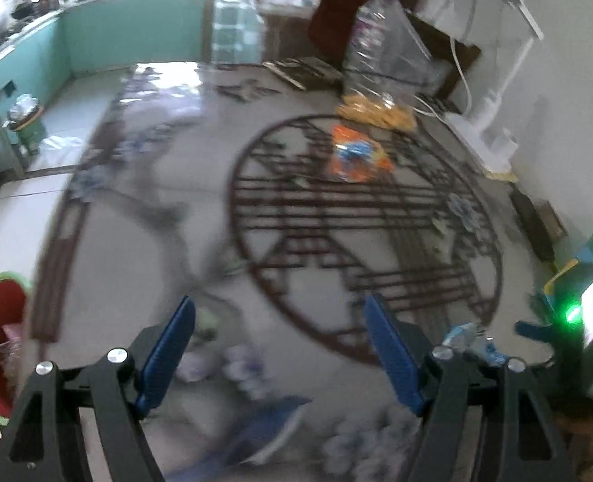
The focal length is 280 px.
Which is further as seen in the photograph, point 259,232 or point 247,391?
point 259,232

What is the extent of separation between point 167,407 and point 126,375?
168 mm

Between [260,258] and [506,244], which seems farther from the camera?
[506,244]

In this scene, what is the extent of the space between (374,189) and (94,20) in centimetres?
269.9

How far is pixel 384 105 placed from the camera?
456 mm

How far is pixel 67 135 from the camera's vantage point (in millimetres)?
1281

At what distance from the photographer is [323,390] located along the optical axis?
23.0 centimetres

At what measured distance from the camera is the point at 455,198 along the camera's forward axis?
0.42 metres

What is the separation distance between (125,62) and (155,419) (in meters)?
2.77

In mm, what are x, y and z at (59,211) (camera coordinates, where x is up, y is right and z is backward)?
(33, -300, -260)

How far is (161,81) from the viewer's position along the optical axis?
0.45 m

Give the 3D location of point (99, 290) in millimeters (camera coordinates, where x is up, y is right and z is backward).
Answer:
(-54, -198, -229)

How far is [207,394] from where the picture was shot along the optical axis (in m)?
0.21

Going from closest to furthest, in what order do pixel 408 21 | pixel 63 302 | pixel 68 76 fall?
pixel 63 302 → pixel 408 21 → pixel 68 76

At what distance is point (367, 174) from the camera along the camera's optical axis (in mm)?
350

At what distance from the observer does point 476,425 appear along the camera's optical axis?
0.726 ft

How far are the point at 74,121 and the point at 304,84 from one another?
1870 millimetres

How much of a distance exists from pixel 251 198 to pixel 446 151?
1.413 ft

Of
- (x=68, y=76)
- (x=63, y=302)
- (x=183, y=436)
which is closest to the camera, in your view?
(x=183, y=436)

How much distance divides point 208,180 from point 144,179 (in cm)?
8.5

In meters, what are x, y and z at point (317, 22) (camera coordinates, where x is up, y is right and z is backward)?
(0.772, 0.086, -0.766)

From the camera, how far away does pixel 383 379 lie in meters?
0.24

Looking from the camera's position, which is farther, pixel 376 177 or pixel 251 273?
pixel 376 177
